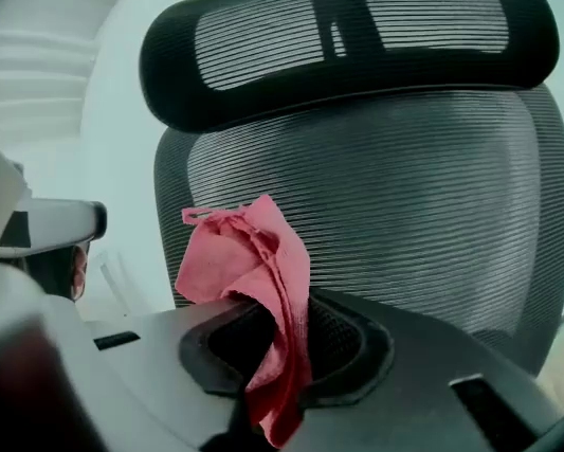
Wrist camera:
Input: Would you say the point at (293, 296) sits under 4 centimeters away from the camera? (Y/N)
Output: N
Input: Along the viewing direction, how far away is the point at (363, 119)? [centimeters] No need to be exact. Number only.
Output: 10
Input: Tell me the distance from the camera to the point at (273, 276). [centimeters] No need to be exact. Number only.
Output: 10
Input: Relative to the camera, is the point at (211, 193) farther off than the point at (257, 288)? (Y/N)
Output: Y
